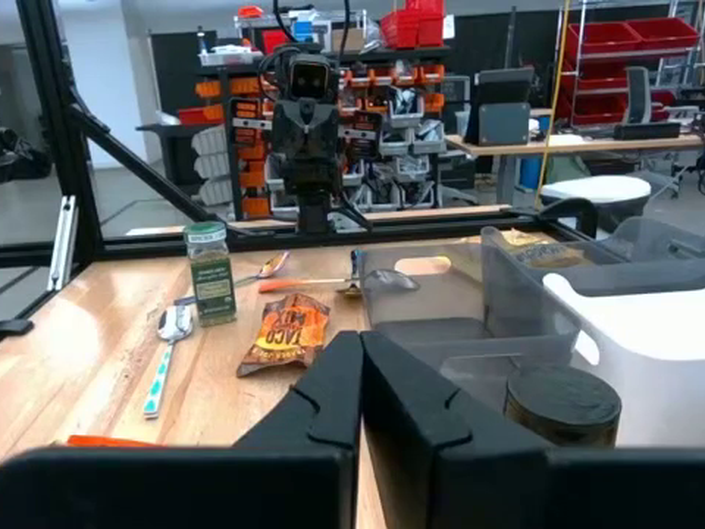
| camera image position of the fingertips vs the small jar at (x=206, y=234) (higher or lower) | Lower. |
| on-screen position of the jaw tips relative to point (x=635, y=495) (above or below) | Above. |
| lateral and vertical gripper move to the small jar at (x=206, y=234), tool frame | 12.2 centimeters to the left, 8.8 centimeters down. |
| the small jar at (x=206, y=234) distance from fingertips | 41.9 centimeters. |
